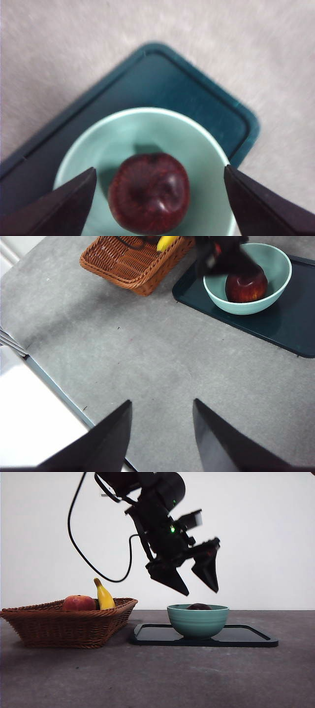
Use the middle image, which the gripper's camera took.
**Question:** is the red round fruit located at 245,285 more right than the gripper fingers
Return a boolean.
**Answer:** true

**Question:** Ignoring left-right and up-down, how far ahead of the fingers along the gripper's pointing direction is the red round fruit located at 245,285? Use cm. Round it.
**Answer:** 22 cm

